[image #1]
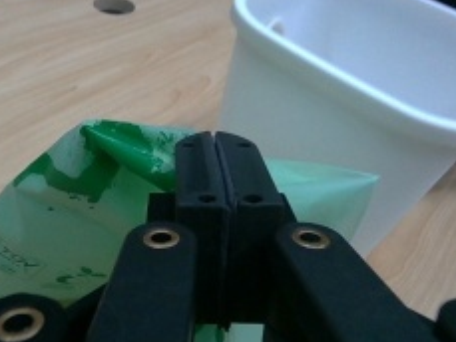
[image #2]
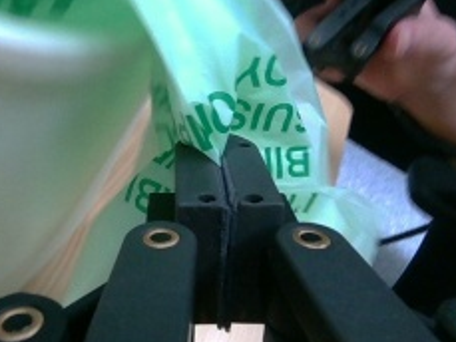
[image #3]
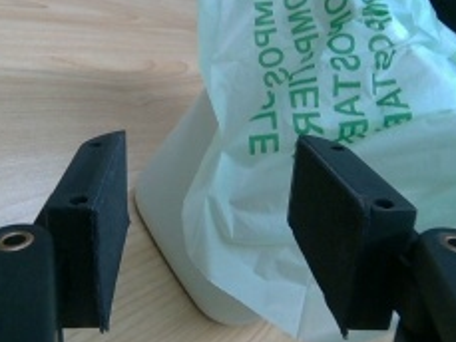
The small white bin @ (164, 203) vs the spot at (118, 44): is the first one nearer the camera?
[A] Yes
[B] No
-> [A] Yes
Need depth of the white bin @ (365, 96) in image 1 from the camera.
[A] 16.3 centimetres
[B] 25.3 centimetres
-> [A] 16.3 centimetres
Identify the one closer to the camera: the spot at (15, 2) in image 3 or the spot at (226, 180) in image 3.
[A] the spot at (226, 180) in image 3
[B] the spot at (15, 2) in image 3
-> [A] the spot at (226, 180) in image 3
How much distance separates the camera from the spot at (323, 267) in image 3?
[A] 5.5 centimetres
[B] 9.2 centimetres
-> [B] 9.2 centimetres
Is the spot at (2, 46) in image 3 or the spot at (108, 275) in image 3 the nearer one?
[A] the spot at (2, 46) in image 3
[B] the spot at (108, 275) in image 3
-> [B] the spot at (108, 275) in image 3
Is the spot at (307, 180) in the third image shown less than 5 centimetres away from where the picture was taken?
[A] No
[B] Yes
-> [A] No
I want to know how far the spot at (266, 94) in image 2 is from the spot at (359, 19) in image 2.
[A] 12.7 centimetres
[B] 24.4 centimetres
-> [A] 12.7 centimetres
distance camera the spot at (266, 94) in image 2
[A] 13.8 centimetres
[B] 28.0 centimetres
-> [A] 13.8 centimetres
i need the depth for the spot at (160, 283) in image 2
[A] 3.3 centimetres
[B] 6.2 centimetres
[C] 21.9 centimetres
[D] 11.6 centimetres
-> [B] 6.2 centimetres
